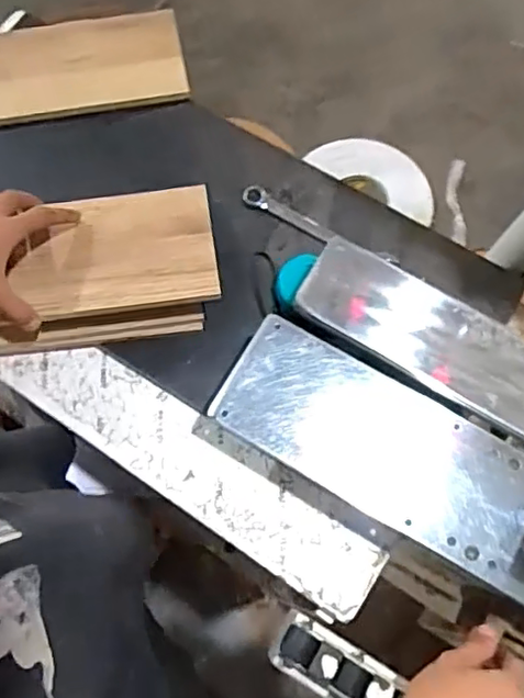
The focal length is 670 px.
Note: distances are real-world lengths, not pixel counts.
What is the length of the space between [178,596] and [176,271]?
100.5cm

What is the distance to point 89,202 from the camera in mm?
687

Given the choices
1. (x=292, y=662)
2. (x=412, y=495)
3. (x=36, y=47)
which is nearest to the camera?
(x=292, y=662)

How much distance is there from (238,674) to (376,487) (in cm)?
98.1

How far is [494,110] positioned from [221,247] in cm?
152.4

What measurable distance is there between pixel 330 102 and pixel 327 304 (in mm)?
1359

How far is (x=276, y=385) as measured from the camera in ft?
2.127

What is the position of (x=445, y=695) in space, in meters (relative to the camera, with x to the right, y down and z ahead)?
(0.145, 0.274, 0.540)

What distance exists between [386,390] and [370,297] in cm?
9.1

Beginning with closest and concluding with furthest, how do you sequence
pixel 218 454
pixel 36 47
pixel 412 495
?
pixel 412 495 < pixel 218 454 < pixel 36 47

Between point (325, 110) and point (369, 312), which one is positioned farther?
point (325, 110)

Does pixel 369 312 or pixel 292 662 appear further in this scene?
pixel 369 312

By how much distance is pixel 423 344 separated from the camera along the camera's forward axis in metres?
0.658

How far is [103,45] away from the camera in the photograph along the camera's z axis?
80.7cm

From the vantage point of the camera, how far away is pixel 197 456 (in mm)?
703

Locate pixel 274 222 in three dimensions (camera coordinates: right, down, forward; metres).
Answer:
(0.013, -0.147, 0.782)

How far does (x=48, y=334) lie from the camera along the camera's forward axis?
0.687 m

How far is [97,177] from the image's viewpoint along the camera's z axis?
80.1 cm

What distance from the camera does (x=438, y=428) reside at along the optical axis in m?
0.650

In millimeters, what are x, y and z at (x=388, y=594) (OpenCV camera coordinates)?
(212, 415, 1146)

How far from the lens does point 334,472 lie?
2.085 ft

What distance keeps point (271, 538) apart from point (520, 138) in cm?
169.9
